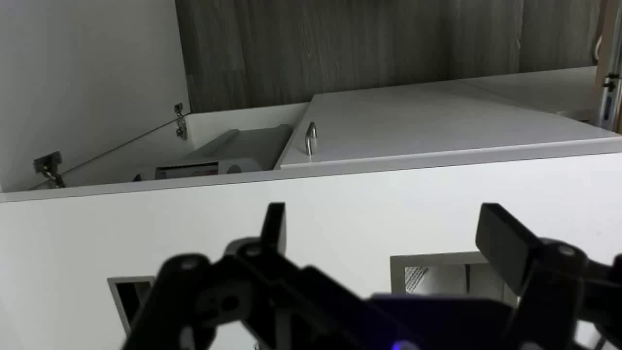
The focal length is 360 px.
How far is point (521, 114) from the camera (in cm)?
66.1
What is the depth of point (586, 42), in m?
1.179
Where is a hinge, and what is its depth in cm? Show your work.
Location: (182, 128)
Edges: (181, 103), (183, 139)
Apparent span = √((183 − 181)² + (139 − 103)²) = 36 px
True span ≈ 11.8 cm
Depth = focal length × true span ÷ apparent span = 360 × 11.8 ÷ 36 = 118.0 cm
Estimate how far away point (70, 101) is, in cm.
67.4
